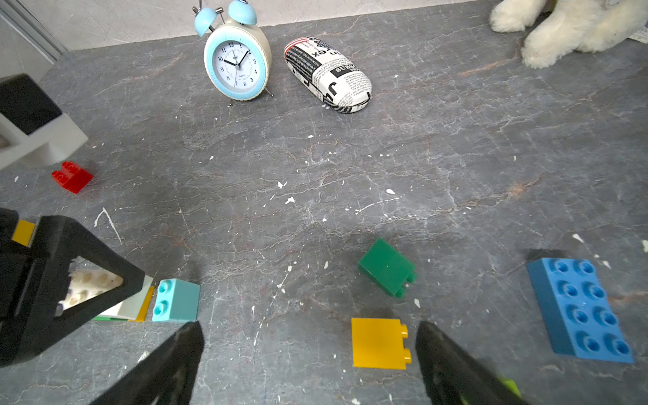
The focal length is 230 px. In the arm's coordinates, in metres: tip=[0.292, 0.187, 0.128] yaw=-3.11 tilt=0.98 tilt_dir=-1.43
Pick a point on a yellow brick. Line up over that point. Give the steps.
Yellow brick: pixel (376, 335)
Going straight down, the gripper lands at: (333, 335)
Error right in the picture ≈ 0.035 m
Error up in the picture ≈ 0.000 m
Picture right, in the arm's axes = (cos(yaw), sin(yaw)) = (cos(-3.11), sin(-3.11)) = (-1.000, -0.032)
Picture up, in the arm's axes = (-sin(yaw), cos(yaw)) = (0.032, -1.000)
Move = error right × picture right + error up × picture up = 0.035 × (-1.000, -0.032) + 0.000 × (0.032, -1.000) = (-0.035, -0.001) m
Goal = tip + move = (0.292, 0.187) + (-0.035, -0.001) = (0.257, 0.186) m
Distance to move = √((-0.035)² + (-0.001)²) = 0.035 m
Lined up already (within 0.02 m)? 0.035 ≥ 0.02, so no
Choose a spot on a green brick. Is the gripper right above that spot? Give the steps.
Green brick: pixel (385, 265)
Going straight down, the gripper lands at: (333, 335)
Error right in the picture ≈ 0.050 m
Error up in the picture ≈ 0.051 m
Picture right, in the arm's axes = (cos(yaw), sin(yaw)) = (cos(-3.11), sin(-3.11)) = (-1.000, -0.032)
Picture up, in the arm's axes = (-sin(yaw), cos(yaw)) = (0.032, -1.000)
Move = error right × picture right + error up × picture up = 0.050 × (-1.000, -0.032) + 0.051 × (0.032, -1.000) = (-0.048, -0.053) m
Goal = tip + move = (0.292, 0.187) + (-0.048, -0.053) = (0.244, 0.134) m
Distance to move = √((-0.048)² + (-0.053)²) = 0.072 m
Lined up (within 0.02 m)? 0.072 ≥ 0.02, so no
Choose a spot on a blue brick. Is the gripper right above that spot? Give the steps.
Blue brick: pixel (176, 300)
Going straight down, the gripper lands at: (333, 335)
Error right in the picture ≈ -0.133 m
Error up in the picture ≈ 0.023 m
Picture right, in the arm's axes = (cos(yaw), sin(yaw)) = (cos(-3.11), sin(-3.11)) = (-1.000, -0.032)
Picture up, in the arm's axes = (-sin(yaw), cos(yaw)) = (0.032, -1.000)
Move = error right × picture right + error up × picture up = -0.133 × (-1.000, -0.032) + 0.023 × (0.032, -1.000) = (0.134, -0.019) m
Goal = tip + move = (0.292, 0.187) + (0.134, -0.019) = (0.426, 0.168) m
Distance to move = √(0.134² + (-0.019)²) = 0.135 m
Lined up (within 0.02 m)? 0.135 ≥ 0.02, so no
